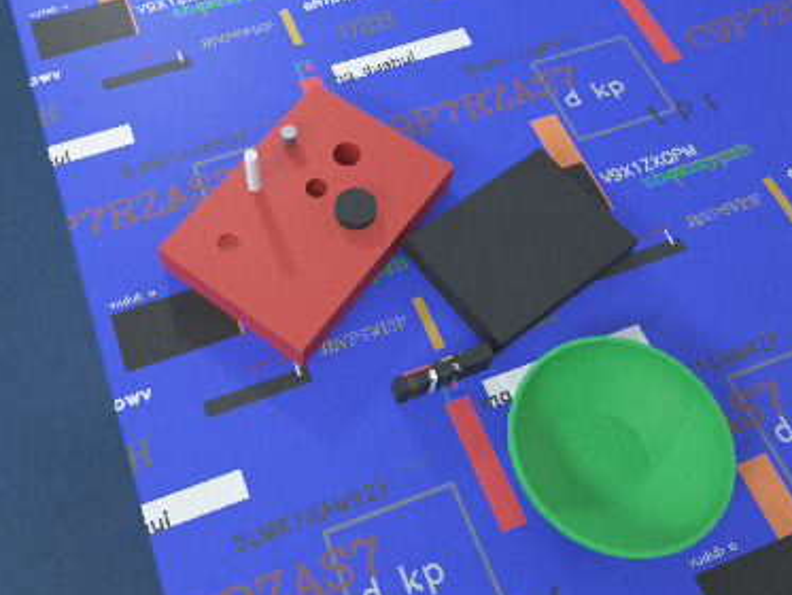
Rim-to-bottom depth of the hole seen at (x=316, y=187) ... 17 mm
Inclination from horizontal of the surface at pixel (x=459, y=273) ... 0°
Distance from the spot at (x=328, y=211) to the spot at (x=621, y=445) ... 242 mm
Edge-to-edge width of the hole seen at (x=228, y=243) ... 14 mm
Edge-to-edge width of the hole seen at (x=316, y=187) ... 16 mm
